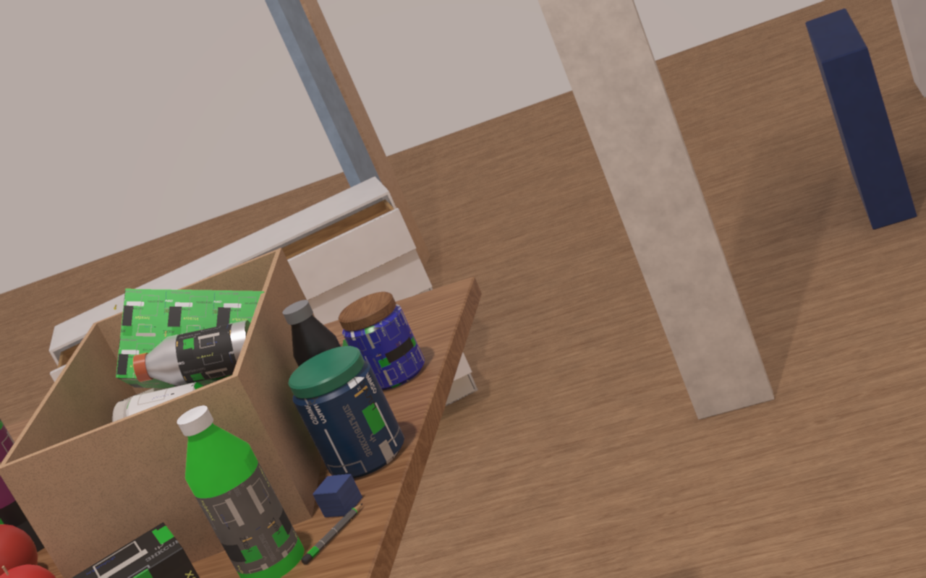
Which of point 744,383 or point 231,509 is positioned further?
point 744,383

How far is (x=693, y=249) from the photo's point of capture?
256.7 cm

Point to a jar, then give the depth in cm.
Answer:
[346,412], 128.2 cm

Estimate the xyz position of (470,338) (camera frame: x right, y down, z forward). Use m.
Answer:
(0.022, 0.141, 3.637)

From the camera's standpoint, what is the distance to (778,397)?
268.3 centimetres

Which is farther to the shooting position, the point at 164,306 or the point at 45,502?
the point at 164,306

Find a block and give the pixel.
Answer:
[337,495]

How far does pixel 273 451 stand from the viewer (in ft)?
4.09

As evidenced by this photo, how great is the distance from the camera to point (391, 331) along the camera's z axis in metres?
1.46

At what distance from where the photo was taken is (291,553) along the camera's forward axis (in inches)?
47.17

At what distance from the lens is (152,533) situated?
122.4 cm

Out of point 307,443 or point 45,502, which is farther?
point 307,443

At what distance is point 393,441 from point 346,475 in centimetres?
7.6

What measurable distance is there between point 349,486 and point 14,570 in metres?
0.35

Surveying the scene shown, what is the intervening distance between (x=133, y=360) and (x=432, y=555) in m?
1.40

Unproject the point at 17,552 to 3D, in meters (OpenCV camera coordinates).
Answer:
(-0.477, 0.282, 1.363)

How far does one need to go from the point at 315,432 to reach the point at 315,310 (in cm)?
173.0

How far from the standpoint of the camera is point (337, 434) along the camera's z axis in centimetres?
129.0

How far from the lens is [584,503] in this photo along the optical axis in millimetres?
2610
